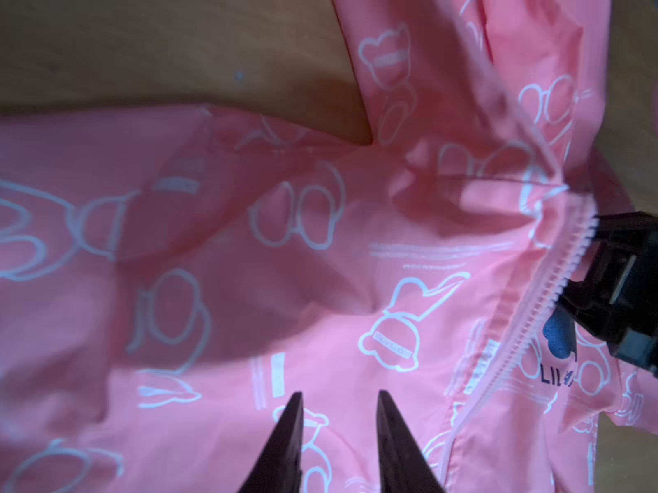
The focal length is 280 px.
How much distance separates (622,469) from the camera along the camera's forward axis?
340mm

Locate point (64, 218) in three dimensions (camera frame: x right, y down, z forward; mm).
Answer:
(-110, -11, 115)

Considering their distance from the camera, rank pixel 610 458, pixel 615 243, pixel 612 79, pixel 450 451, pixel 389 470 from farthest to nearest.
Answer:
1. pixel 610 458
2. pixel 612 79
3. pixel 450 451
4. pixel 615 243
5. pixel 389 470

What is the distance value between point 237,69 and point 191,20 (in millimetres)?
27

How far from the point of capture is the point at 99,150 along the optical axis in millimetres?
119

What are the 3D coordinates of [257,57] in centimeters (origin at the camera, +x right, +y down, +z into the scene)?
(-3.7, -9.1, 14.2)

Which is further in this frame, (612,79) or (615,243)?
(612,79)

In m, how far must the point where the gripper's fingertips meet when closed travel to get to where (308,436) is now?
0.07

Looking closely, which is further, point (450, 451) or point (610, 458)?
point (610, 458)

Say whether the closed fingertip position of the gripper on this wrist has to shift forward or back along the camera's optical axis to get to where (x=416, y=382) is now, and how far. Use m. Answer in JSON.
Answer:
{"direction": "forward", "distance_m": 0.056}

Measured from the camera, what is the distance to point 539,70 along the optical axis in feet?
0.60

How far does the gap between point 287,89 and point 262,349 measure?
0.12 m

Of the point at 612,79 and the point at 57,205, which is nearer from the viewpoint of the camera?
the point at 57,205

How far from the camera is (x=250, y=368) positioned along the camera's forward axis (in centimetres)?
12.0

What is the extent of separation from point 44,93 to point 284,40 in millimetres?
109

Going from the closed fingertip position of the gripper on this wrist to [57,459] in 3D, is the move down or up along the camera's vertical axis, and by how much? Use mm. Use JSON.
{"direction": "down", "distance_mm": 35}

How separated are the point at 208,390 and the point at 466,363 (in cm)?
13.0

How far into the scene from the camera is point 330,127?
160 mm

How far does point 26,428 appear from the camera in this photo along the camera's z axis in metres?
0.11

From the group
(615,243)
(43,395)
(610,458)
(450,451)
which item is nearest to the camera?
(43,395)

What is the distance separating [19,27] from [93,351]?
0.13 metres

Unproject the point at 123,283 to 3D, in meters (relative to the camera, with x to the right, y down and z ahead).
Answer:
(-0.091, 0.015, 0.122)

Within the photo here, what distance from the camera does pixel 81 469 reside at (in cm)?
12.1

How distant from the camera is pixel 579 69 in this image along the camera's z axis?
0.610 feet

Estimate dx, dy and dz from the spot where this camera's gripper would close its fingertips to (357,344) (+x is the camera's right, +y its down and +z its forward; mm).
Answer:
(14, -5, 40)

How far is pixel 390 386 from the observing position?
0.15 meters

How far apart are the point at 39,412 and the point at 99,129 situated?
112 mm
